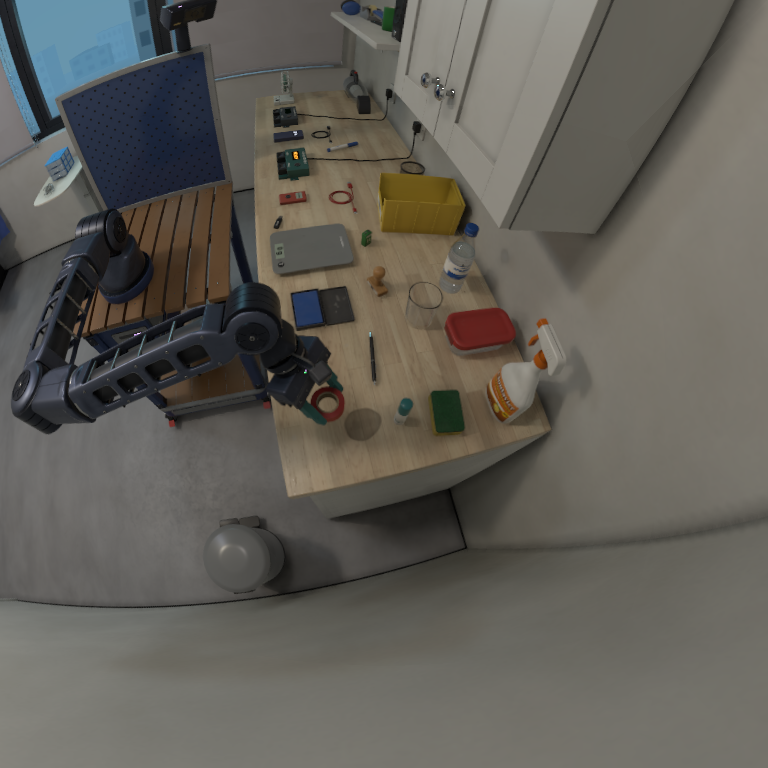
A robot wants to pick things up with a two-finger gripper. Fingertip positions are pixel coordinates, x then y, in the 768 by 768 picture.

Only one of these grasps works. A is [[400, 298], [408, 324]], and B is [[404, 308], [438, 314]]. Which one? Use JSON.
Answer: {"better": "B", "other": "slips"}

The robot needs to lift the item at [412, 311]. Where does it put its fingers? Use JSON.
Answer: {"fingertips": [[403, 306], [437, 317]]}

